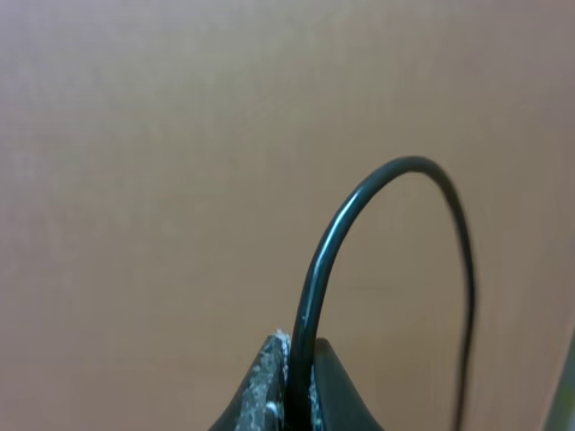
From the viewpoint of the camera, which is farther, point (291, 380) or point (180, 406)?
point (180, 406)

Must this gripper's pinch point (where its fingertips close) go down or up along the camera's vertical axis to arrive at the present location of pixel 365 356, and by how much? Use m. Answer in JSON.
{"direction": "down", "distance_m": 0.094}

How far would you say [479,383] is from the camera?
1.219ft

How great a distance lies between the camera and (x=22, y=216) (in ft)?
0.98

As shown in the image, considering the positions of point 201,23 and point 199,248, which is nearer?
point 201,23

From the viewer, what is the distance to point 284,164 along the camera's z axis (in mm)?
288

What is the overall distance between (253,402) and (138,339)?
307mm

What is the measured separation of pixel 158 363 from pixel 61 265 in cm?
11.5

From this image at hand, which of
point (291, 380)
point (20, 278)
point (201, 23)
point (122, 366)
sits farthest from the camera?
point (122, 366)

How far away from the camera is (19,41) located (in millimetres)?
264

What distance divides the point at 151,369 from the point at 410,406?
0.25 m

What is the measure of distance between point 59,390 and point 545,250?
43.8 centimetres

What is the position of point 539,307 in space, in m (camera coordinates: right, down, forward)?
(0.233, 0.084, 0.345)

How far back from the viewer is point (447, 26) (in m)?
0.27

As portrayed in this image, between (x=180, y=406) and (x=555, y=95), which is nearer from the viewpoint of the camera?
(x=555, y=95)

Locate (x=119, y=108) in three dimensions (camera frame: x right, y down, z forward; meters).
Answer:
(-0.117, -0.075, 0.276)

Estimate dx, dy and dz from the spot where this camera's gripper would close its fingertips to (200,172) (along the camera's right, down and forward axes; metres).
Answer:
(-0.068, -0.066, 0.195)

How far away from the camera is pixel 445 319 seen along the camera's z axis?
0.34m

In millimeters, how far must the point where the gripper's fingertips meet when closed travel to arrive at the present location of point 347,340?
266

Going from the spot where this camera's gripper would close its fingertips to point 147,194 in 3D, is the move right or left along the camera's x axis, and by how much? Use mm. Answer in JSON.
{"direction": "left", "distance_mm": 109}

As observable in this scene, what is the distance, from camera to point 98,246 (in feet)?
1.01

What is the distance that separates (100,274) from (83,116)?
0.12 m

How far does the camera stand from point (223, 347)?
13.44 inches

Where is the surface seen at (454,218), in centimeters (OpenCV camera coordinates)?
(13.6, 0.2, 30.9)

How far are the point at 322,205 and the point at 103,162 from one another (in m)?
0.17

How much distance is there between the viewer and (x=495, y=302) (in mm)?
340

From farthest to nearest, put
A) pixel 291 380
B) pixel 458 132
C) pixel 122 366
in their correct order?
1. pixel 122 366
2. pixel 458 132
3. pixel 291 380
